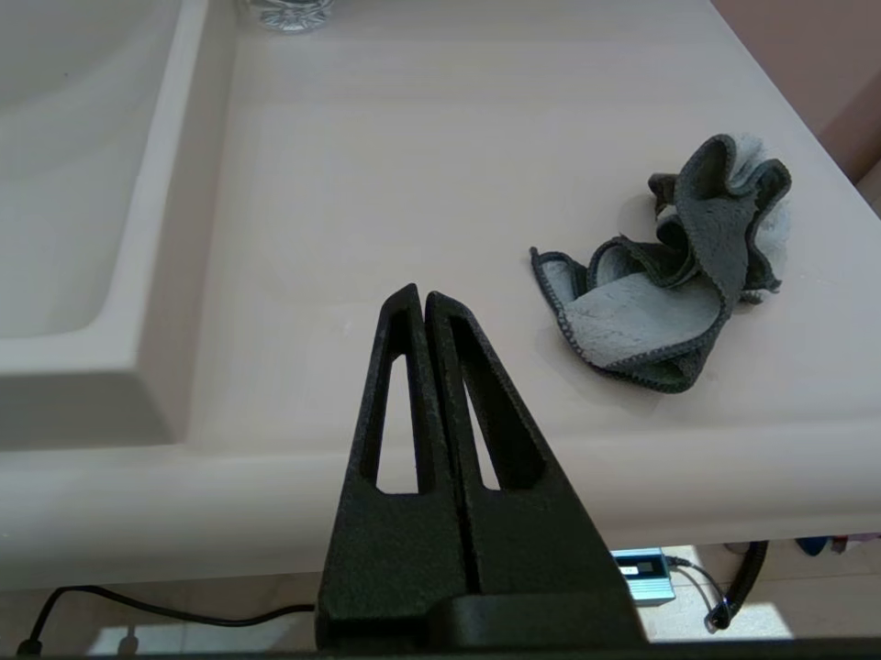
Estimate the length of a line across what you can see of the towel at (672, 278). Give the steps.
True span ≈ 12.1 cm
Opposite edges: (568, 344), (779, 213)
Span in the image = √((779 - 568)² + (344 - 213)²) = 248 px
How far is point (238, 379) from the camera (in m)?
0.27
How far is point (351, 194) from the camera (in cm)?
33.8
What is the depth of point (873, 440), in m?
0.26
